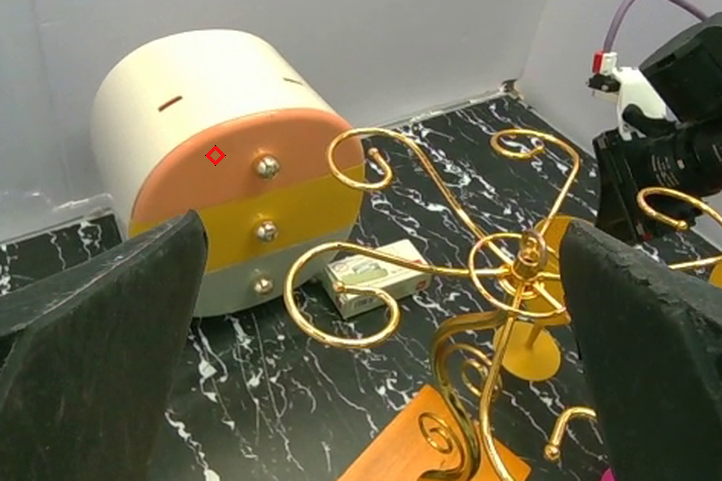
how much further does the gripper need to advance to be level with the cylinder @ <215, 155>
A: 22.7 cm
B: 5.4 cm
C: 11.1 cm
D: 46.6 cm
A
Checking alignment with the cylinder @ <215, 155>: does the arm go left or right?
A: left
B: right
A
